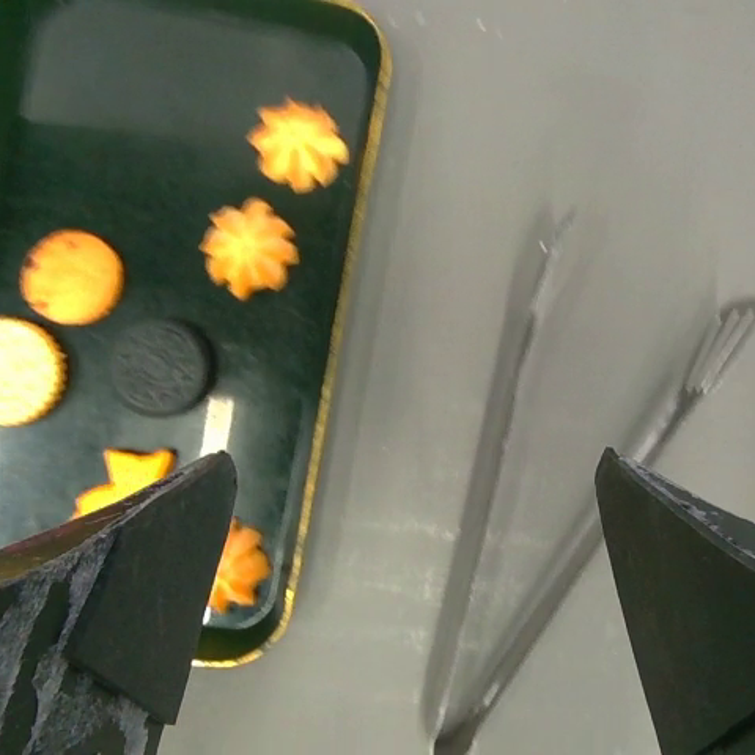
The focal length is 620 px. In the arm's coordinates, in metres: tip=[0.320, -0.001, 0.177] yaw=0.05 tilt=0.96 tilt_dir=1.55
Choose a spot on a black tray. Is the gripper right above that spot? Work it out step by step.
Black tray: at (110, 109)
Spot straight below the gripper: (383, 450)
Offset right in the picture ≈ -0.135 m
Offset up in the picture ≈ 0.163 m
Picture right, in the arm's axes = (cos(yaw), sin(yaw)) = (cos(0.05), sin(0.05)) = (0.999, 0.050)
Picture up, in the arm's axes = (-sin(yaw), cos(yaw)) = (-0.050, 0.999)
Move = offset right * picture right + offset up * picture up = -0.135 * (0.999, 0.050) + 0.163 * (-0.050, 0.999) = (-0.143, 0.156) m
Goal = tip + move = (0.320, -0.001) + (-0.143, 0.156) = (0.177, 0.155) m
Length of the move = sqrt((-0.143)^2 + 0.156^2) = 0.212 m
Lined up (within 0.02 m)? 0.212 >= 0.02, so no
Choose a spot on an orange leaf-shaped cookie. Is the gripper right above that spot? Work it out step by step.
Orange leaf-shaped cookie: at (244, 567)
Spot straight below the gripper: (383, 450)
Offset right in the picture ≈ -0.065 m
Offset up in the picture ≈ -0.054 m
Picture right, in the arm's axes = (cos(yaw), sin(yaw)) = (cos(0.05), sin(0.05)) = (0.999, 0.050)
Picture up, in the arm's axes = (-sin(yaw), cos(yaw)) = (-0.050, 0.999)
Move = offset right * picture right + offset up * picture up = -0.065 * (0.999, 0.050) + (-0.054) * (-0.050, 0.999) = (-0.062, -0.057) m
Goal = tip + move = (0.320, -0.001) + (-0.062, -0.057) = (0.258, -0.058) m
Length of the move = sqrt((-0.062)^2 + (-0.057)^2) = 0.084 m
Lined up (within 0.02 m)? 0.084 >= 0.02, so no
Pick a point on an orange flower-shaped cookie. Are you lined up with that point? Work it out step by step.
Orange flower-shaped cookie: at (299, 145)
Spot straight below the gripper: (383, 450)
Offset right in the picture ≈ -0.044 m
Offset up in the picture ≈ 0.146 m
Picture right, in the arm's axes = (cos(yaw), sin(yaw)) = (cos(0.05), sin(0.05)) = (0.999, 0.050)
Picture up, in the arm's axes = (-sin(yaw), cos(yaw)) = (-0.050, 0.999)
Move = offset right * picture right + offset up * picture up = -0.044 * (0.999, 0.050) + 0.146 * (-0.050, 0.999) = (-0.051, 0.144) m
Goal = tip + move = (0.320, -0.001) + (-0.051, 0.144) = (0.269, 0.143) m
Length of the move = sqrt((-0.051)^2 + 0.144^2) = 0.153 m
Lined up (within 0.02 m)? 0.153 >= 0.02, so no
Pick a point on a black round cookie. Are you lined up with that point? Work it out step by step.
Black round cookie: at (159, 368)
Spot straight below the gripper: (383, 450)
Offset right in the picture ≈ -0.105 m
Offset up in the picture ≈ 0.037 m
Picture right, in the arm's axes = (cos(yaw), sin(yaw)) = (cos(0.05), sin(0.05)) = (0.999, 0.050)
Picture up, in the arm's axes = (-sin(yaw), cos(yaw)) = (-0.050, 0.999)
Move = offset right * picture right + offset up * picture up = -0.105 * (0.999, 0.050) + 0.037 * (-0.050, 0.999) = (-0.107, 0.032) m
Goal = tip + move = (0.320, -0.001) + (-0.107, 0.032) = (0.213, 0.031) m
Length of the move = sqrt((-0.107)^2 + 0.032^2) = 0.112 m
Lined up (within 0.02 m)? 0.112 >= 0.02, so no
